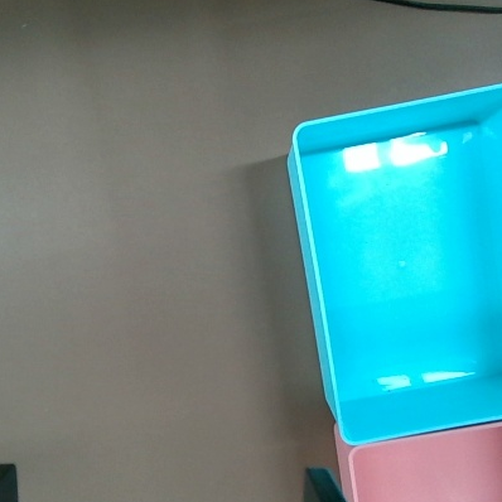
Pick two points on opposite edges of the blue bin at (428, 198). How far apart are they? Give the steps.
Real size ≈ 33.1 cm
Edge pixels: (414, 101), (467, 424)
Size in the image = √((467 − 414)² + (424 − 101)²) = 327 px
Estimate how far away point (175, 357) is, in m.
0.595
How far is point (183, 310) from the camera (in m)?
0.589
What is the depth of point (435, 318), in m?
0.584
